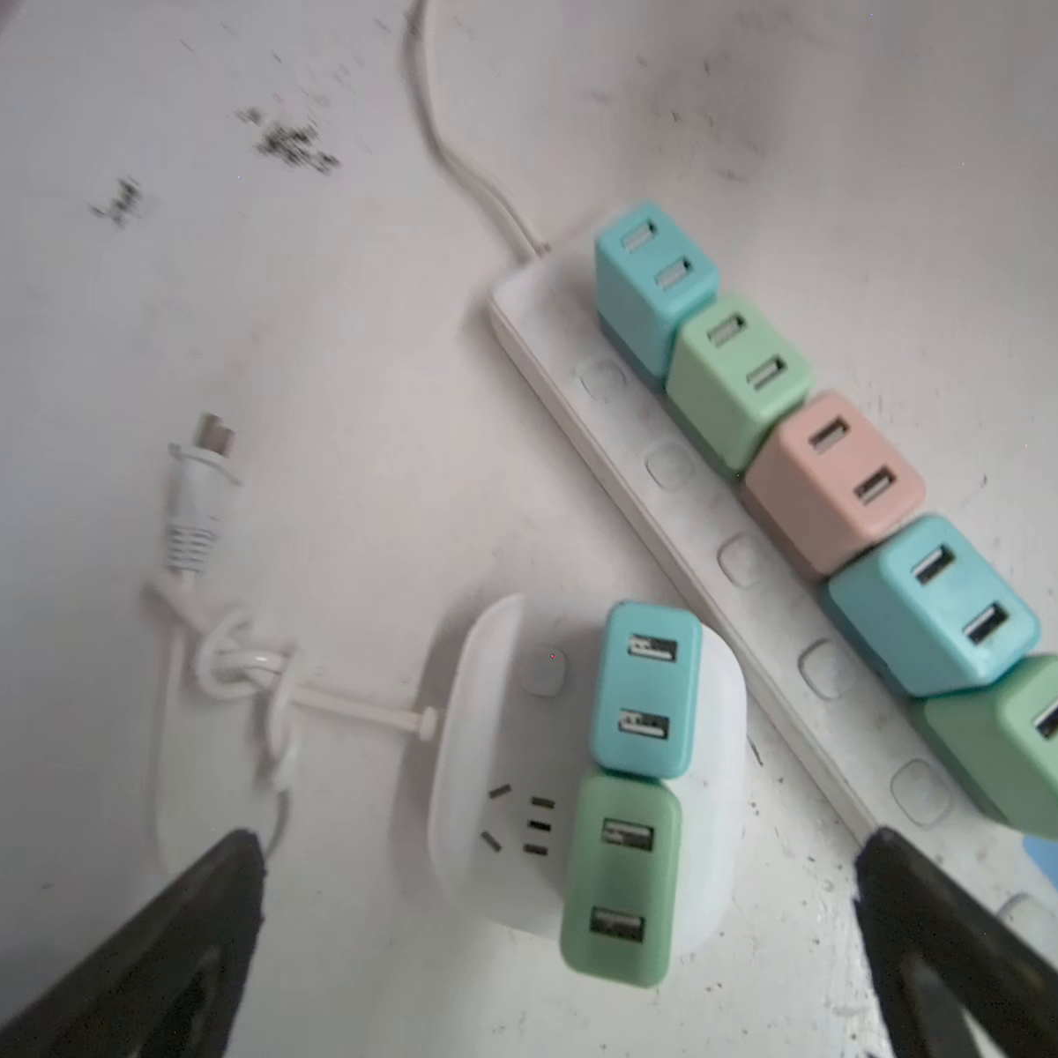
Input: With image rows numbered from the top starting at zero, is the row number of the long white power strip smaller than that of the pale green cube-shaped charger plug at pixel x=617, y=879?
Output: yes
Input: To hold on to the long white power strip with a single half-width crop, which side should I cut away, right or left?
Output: left
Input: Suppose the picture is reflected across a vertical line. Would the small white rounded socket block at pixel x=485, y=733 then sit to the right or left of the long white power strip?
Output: right
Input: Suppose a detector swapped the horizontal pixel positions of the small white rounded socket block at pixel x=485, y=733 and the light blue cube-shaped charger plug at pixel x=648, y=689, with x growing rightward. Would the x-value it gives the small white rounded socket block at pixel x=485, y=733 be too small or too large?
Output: too large
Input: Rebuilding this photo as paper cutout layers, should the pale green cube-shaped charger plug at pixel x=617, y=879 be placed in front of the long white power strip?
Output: yes
